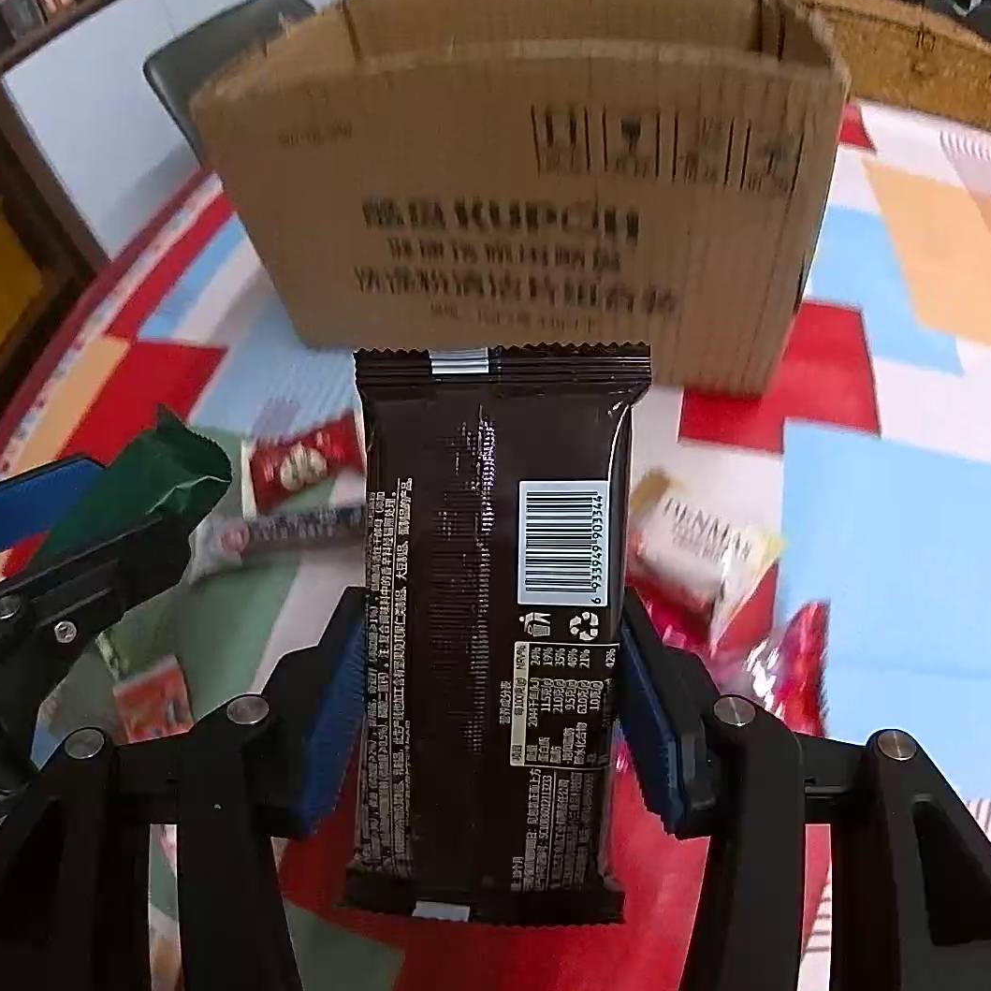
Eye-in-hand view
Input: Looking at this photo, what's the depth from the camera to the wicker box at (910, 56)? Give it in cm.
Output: 33.5
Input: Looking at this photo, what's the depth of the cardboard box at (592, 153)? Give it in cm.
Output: 15.8
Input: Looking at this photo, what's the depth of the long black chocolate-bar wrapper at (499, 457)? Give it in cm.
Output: 10.6
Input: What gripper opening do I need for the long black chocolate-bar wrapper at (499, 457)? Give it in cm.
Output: 4.5
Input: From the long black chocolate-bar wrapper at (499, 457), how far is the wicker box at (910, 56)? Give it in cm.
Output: 58.2
